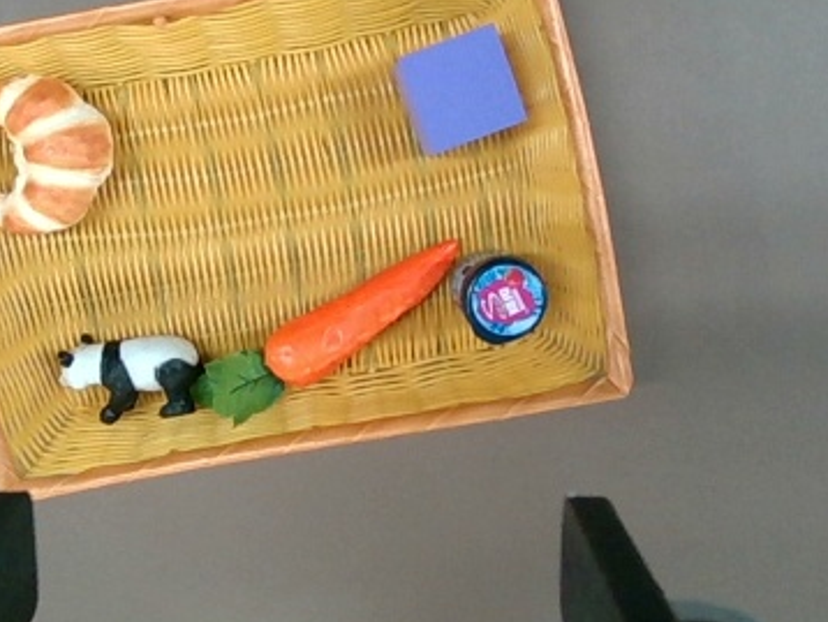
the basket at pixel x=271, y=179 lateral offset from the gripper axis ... left by 4.5 cm
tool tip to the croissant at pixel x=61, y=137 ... 42.6 cm
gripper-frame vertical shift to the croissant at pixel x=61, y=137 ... up by 7.3 cm
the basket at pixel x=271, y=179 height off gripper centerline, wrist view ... up by 4.6 cm
